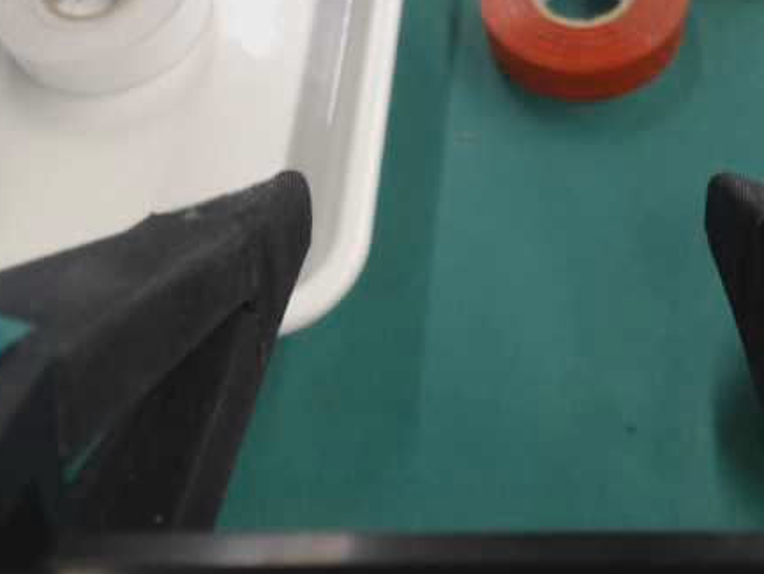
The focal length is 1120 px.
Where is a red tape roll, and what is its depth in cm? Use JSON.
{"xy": [602, 57], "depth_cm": 38.2}
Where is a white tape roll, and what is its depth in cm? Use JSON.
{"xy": [99, 0], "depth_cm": 41.1}
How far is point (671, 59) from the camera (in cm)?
40.2
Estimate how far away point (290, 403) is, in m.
0.342
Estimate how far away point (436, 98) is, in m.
0.399
